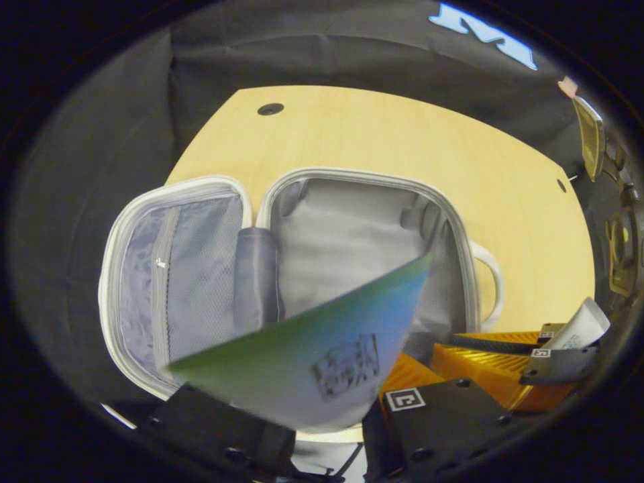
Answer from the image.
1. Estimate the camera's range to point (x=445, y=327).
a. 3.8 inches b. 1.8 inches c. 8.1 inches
c
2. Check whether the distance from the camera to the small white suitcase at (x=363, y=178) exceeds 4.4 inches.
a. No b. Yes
b
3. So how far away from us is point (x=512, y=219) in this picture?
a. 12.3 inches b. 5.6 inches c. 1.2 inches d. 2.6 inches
a
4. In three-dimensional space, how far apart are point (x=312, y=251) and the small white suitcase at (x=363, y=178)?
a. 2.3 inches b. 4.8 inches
b
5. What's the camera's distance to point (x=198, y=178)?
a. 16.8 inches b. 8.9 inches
b
